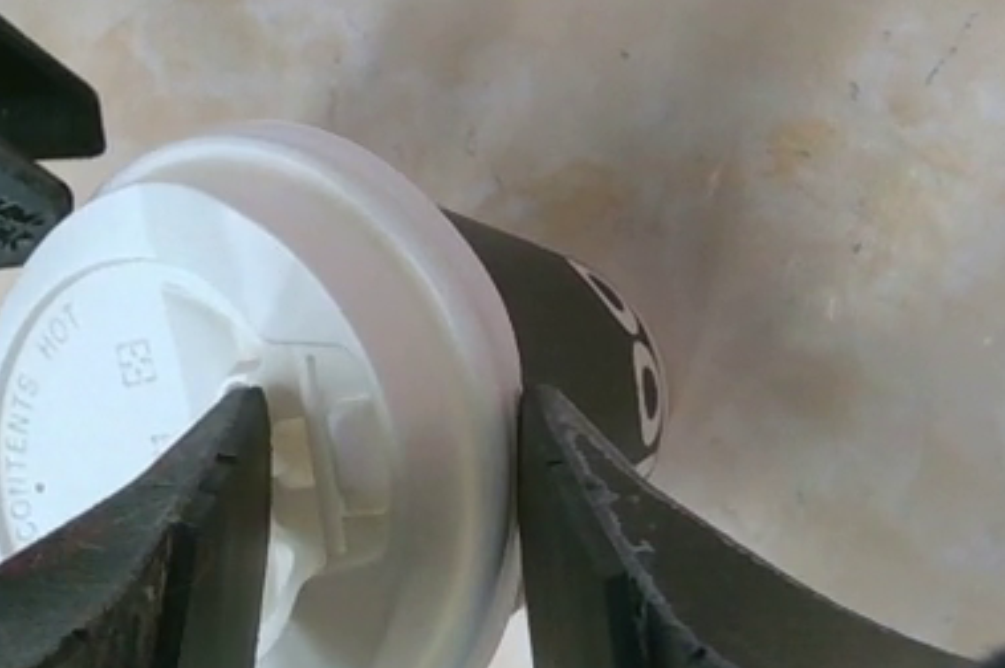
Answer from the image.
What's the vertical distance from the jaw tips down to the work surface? Approx. 10.7 cm
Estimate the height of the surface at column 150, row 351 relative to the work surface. Approx. 11.8 cm
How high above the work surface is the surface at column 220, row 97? Approx. 0.0 cm
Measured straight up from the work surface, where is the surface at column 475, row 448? Approx. 10.7 cm
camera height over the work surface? Approx. 23.6 cm
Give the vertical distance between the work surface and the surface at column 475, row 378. Approx. 10.5 cm
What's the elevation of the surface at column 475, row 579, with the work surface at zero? Approx. 10.8 cm
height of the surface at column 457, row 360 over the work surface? Approx. 10.7 cm
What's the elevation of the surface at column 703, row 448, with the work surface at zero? Approx. 0.0 cm
